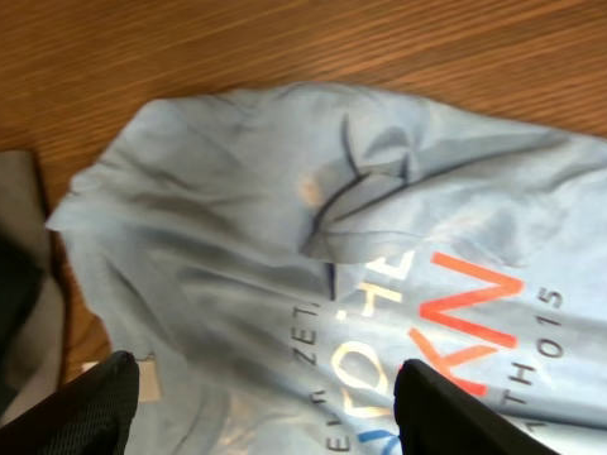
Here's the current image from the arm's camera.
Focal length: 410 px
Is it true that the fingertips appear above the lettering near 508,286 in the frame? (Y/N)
N
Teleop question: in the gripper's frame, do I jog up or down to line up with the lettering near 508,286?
down
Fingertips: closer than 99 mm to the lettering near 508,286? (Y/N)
N
